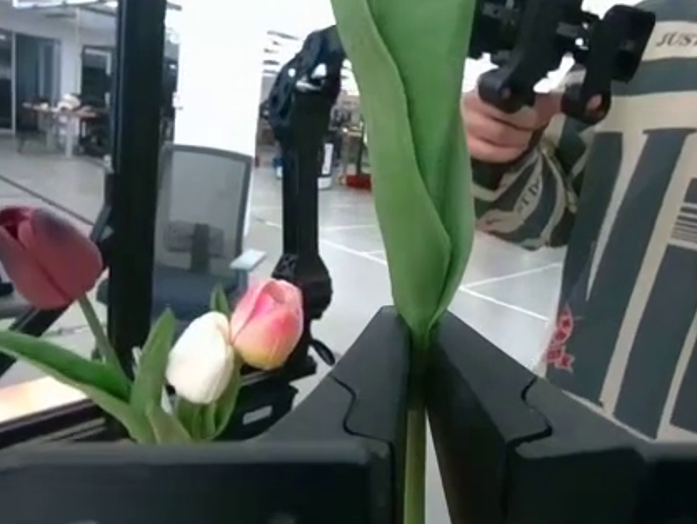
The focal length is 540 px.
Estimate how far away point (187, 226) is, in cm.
255.8
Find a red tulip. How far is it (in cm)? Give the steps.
Position in the image: (49, 256)
Edges: (14, 284), (67, 224)
Apparent span = √((67 - 14)² + (284 - 224)²) = 80 px
Actual span ≈ 3.4 cm
Depth = focal length · actual span / apparent span = 540 · 3.4 / 80 = 22.9 cm
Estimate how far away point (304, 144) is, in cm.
70.3
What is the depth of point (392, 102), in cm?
9.3
